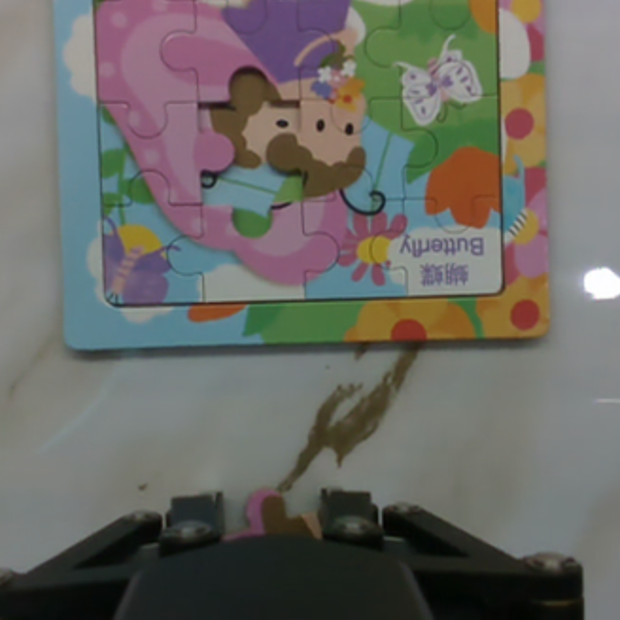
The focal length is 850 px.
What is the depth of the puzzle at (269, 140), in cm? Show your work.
True size ≈ 14.7 cm
Edge pixels: (62, 145), (546, 134)
Size in pixels = sqrt((546 - 62)^2 + (145 - 134)^2) = 484 px
Distance from the camera = focal length * true size / size in pixels = 850 * 14.7 / 484 = 25.8 cm
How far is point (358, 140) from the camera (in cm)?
26.0
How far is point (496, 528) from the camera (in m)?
0.266
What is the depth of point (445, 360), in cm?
26.5
